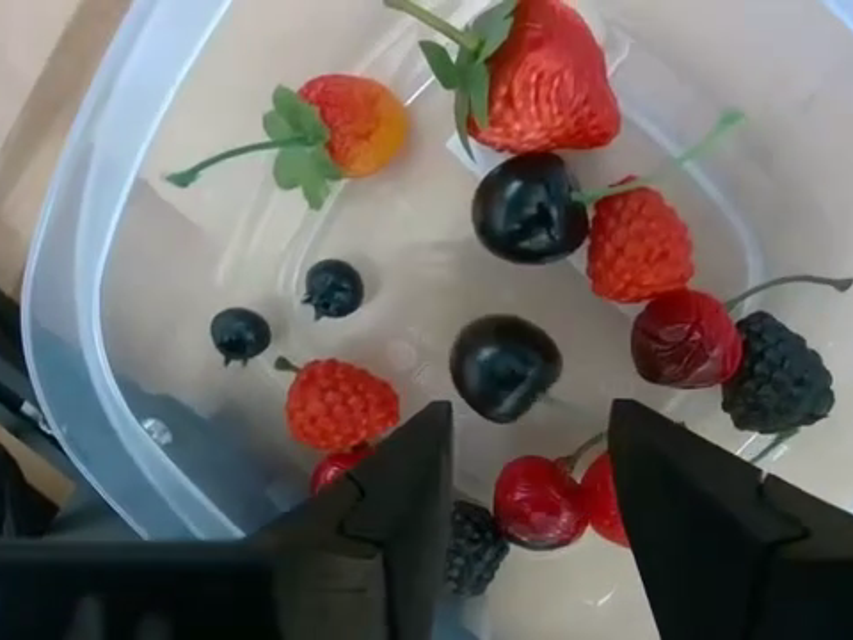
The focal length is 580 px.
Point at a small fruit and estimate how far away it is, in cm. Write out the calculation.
Pixel: (503, 363)
Endpoints: (464, 400), (538, 326)
Span in pixels = √((538 − 464)² + (400 − 326)²) = 105 px
True span ≈ 2.5 cm
Depth = focal length × true span / span in pixels = 580 × 2.5 / 105 = 13.8 cm
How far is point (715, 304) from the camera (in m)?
0.129
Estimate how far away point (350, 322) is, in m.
0.162
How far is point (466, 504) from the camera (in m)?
0.163
